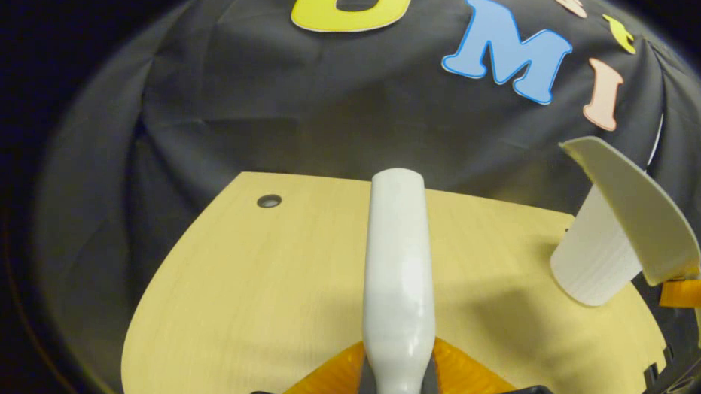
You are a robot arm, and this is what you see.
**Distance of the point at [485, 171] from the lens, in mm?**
About 679 millimeters from the camera.

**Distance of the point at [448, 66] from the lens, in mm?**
About 538 millimeters from the camera.

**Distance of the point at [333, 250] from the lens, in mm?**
About 417 millimeters from the camera.

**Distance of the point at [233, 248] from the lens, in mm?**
About 394 millimeters from the camera.

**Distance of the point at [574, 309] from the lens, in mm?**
About 275 millimeters from the camera.

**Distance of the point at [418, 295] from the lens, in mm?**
About 106 millimeters from the camera.

